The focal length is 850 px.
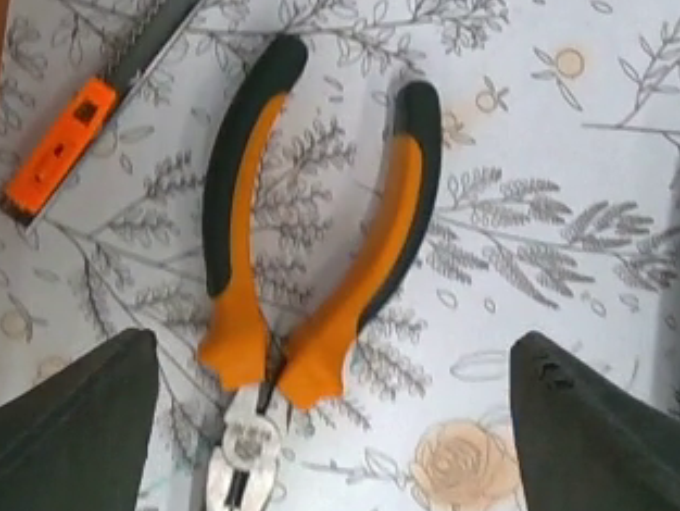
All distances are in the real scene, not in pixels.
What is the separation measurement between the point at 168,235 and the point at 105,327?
0.030 metres

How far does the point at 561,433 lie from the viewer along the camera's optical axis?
0.117 m

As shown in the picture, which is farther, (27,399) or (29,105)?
(29,105)

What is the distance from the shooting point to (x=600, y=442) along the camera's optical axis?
0.099m

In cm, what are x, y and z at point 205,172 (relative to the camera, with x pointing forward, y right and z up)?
(22.9, -3.6, 2.2)

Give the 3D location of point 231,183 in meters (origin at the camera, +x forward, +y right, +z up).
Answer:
(0.214, -0.027, 0.018)

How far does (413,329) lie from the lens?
0.244 meters

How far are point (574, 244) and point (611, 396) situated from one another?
0.144m

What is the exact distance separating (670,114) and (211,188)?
13.8cm

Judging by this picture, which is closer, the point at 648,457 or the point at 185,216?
the point at 648,457

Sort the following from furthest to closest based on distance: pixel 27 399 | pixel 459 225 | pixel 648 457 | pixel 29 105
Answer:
1. pixel 459 225
2. pixel 29 105
3. pixel 27 399
4. pixel 648 457

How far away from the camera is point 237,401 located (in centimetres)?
22.3

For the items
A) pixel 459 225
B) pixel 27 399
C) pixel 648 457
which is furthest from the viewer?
pixel 459 225

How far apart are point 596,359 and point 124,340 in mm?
162

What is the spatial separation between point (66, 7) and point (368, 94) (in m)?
0.083

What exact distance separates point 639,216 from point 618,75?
4.2cm

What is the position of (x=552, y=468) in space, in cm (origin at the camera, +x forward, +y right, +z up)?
(12.2, 3.1, -3.1)

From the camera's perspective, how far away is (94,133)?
21.9 cm

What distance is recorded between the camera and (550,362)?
12.8 cm

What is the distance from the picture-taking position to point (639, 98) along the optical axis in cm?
24.7

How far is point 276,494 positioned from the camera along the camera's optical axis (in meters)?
0.244

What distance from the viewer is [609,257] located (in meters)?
0.252

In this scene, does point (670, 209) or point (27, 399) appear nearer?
point (27, 399)
